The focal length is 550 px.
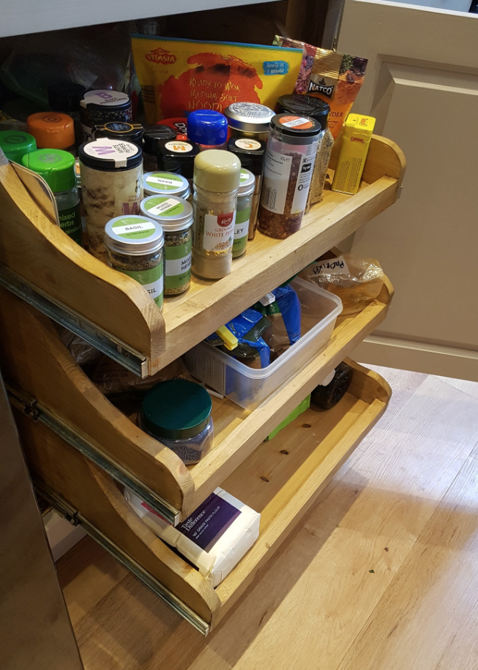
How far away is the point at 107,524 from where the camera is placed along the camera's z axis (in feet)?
2.75

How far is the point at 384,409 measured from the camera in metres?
1.28

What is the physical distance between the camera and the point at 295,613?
1170 mm

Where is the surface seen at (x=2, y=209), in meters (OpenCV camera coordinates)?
(-0.25, -0.13, 0.57)

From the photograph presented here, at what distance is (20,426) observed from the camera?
87 centimetres

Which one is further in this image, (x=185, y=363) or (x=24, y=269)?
(x=185, y=363)

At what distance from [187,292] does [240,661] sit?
828 mm

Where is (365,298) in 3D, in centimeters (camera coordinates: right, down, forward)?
(27, -8, 118)

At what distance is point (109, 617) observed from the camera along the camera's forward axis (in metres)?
1.13

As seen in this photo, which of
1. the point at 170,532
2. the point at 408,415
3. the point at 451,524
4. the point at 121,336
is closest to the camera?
the point at 121,336

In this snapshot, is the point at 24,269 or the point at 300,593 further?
the point at 300,593

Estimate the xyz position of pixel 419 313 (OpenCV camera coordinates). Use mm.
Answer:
(445, -53, 1346)

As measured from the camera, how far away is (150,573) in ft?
2.76

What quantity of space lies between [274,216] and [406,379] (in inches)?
46.7

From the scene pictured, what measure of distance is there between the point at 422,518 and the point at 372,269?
0.67 metres

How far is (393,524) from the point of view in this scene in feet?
4.47

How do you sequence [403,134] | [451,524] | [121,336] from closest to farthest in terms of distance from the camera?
[121,336]
[403,134]
[451,524]

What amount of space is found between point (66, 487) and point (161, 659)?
467 mm

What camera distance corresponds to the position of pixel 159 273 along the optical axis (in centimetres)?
59

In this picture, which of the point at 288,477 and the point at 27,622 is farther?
the point at 288,477

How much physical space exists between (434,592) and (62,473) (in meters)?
0.90

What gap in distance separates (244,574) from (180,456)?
0.91 ft

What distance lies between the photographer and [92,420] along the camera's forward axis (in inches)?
27.4
